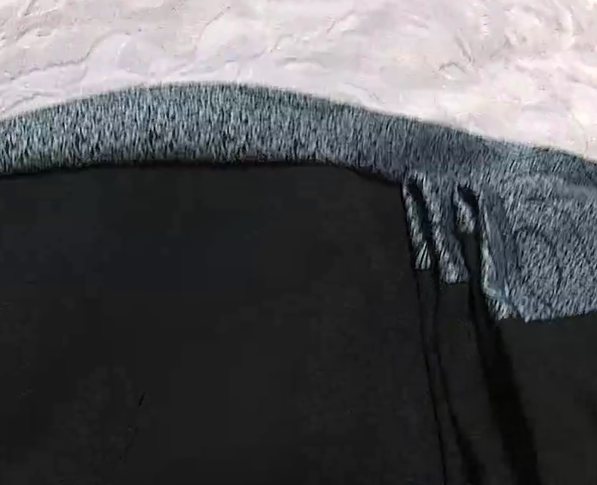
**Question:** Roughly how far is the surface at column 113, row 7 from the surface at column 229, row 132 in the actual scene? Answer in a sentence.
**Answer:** In the real scene, the surface at column 113, row 7 and the surface at column 229, row 132 are separated by 87 millimetres, point to point.

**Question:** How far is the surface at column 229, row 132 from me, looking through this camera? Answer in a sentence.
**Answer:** From the viewpoint of this photo, the surface at column 229, row 132 is 151 millimetres away.

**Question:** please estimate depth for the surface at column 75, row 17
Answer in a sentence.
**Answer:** Judging by eye, the surface at column 75, row 17 is 166 millimetres from the camera.

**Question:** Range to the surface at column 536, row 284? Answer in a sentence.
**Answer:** The surface at column 536, row 284 appears at a camera distance of 149 millimetres.

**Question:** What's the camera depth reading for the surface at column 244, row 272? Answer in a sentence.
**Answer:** From the viewpoint of this photo, the surface at column 244, row 272 is 136 millimetres away.

